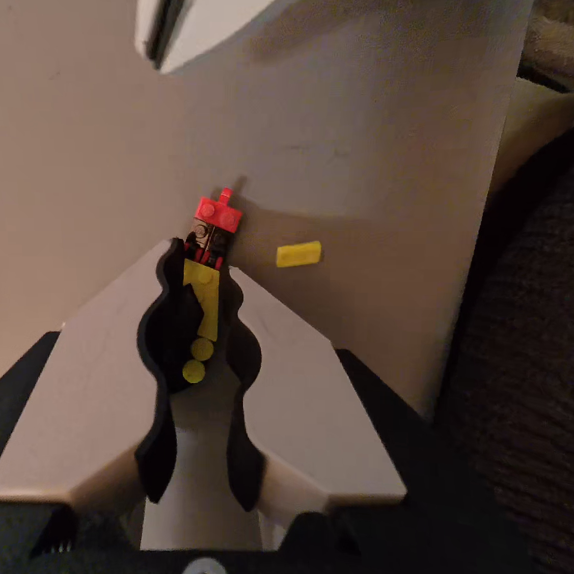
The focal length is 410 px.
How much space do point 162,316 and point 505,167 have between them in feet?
0.570

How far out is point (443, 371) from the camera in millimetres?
176

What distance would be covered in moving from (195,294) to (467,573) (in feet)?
0.351

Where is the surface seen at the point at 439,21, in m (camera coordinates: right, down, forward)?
(0.060, -0.109, 0.190)

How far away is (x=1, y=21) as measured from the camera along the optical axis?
0.145 meters

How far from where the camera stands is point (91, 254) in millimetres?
146

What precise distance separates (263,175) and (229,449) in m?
0.112

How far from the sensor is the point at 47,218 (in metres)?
0.143

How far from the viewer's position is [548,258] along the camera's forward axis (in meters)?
0.166

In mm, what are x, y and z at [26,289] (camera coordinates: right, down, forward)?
(-98, 1, 138)

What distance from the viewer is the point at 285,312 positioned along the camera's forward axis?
0.108 metres

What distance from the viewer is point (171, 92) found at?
15.9 centimetres

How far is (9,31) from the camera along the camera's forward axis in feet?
0.478

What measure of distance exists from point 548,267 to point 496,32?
4.09 inches

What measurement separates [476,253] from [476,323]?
3.7cm

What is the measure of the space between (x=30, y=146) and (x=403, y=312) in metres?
0.159

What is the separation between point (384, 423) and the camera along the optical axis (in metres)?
0.080

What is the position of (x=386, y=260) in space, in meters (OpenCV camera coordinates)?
(0.037, -0.010, 0.174)
